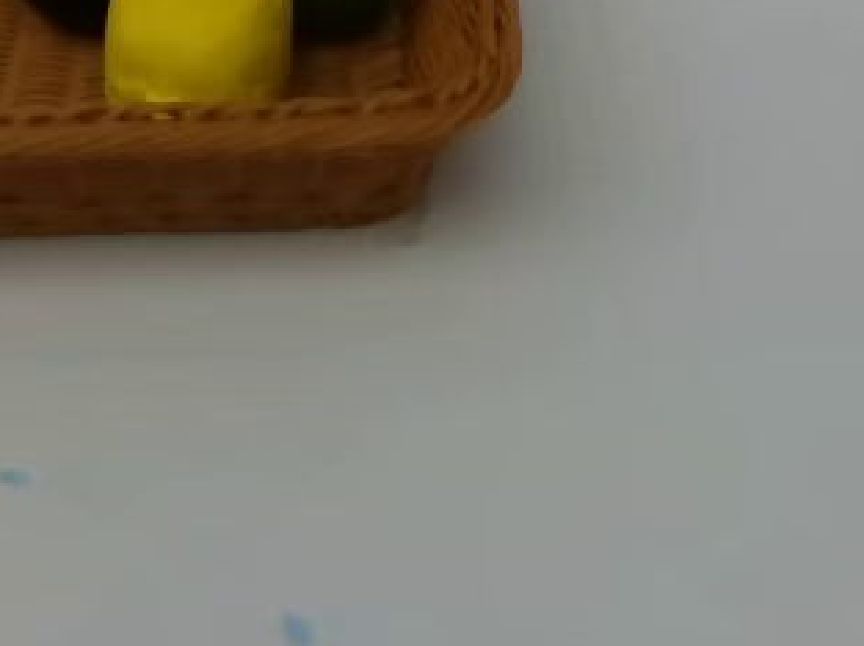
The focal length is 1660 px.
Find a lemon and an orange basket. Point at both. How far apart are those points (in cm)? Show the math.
Lemon: pixel (200, 23), depth ≈ 51.7 cm
Orange basket: pixel (34, 178), depth ≈ 50.5 cm
Offset across the image ≈ 7.0 cm
Depth offset = 51.7 − 50.5 = 1.2 cm
Total distance = √(offset across the image² + depth offset²) = √(7.0² + 1.2²) = 7.1 cm
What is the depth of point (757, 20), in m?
0.626
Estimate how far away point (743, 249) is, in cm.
54.0
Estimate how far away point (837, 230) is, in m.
0.546
